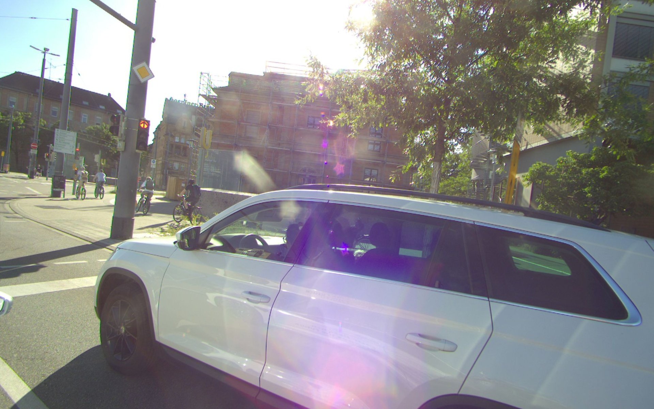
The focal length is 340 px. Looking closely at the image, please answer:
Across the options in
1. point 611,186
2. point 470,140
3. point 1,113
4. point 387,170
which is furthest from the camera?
point 1,113

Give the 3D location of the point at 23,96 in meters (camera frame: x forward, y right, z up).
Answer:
(67.74, -61.48, 22.78)

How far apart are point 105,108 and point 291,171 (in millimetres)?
69912

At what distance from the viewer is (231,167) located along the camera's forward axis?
24.4 meters

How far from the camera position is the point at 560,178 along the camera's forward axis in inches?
793

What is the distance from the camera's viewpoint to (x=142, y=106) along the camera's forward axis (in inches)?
356

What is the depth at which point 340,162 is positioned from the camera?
3247cm

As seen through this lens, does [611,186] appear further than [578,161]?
No

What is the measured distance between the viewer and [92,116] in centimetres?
7598

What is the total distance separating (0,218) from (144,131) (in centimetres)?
604

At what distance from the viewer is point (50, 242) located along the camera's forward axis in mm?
7710

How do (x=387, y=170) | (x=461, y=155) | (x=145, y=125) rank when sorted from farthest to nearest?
(x=387, y=170), (x=145, y=125), (x=461, y=155)

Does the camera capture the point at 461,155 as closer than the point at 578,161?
Yes

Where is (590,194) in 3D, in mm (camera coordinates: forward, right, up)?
(19098, 14888, 1074)

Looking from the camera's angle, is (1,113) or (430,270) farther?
(1,113)

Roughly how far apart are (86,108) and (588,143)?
9329cm

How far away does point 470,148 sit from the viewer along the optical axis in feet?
18.1

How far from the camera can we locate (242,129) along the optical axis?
3342 cm

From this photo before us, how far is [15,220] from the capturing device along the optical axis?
10.4 meters

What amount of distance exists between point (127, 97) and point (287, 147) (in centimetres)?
2396

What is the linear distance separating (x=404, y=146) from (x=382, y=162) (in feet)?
90.4

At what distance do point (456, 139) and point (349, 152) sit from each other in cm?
2843

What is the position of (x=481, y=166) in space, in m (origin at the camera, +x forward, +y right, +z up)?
(30.22, 13.75, 4.08)
